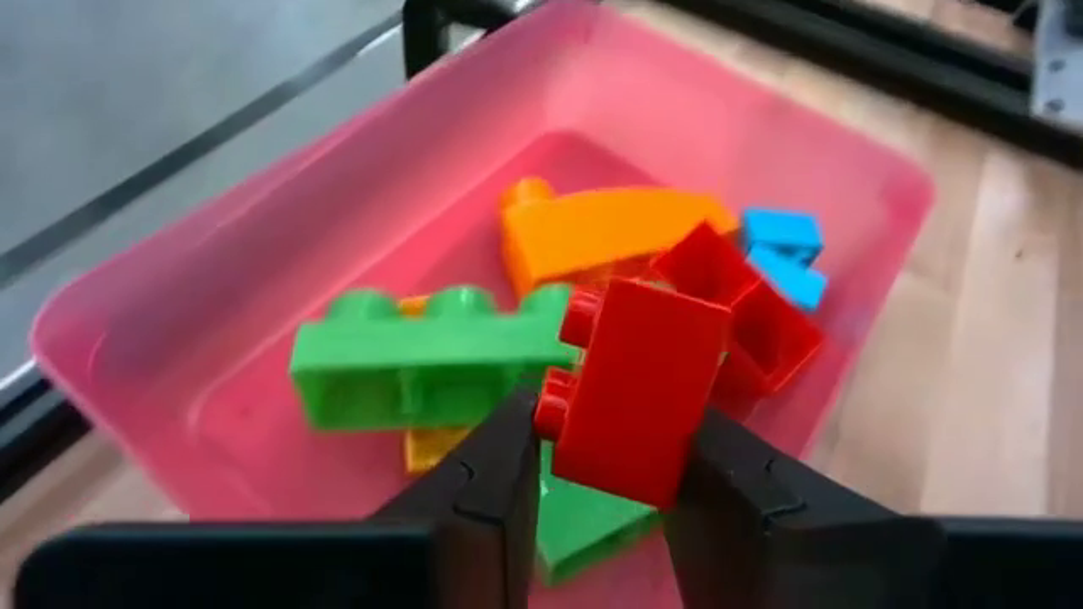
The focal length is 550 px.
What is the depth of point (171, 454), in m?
0.165
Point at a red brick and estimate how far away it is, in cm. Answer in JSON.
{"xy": [640, 389], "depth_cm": 8.1}
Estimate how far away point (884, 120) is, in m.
0.343
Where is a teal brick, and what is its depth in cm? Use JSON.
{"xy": [782, 251], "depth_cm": 21.4}
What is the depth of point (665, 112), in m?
0.277
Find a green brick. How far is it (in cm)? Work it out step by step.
Position in the image: (423, 354)
Opposite edges: (434, 295), (437, 429)
Apparent span = √((437 - 434)² + (429 - 295)²) = 134 px
Actual span ≈ 3.9 cm
Depth = focal length × actual span / apparent span = 550 × 3.9 / 134 = 16.0 cm
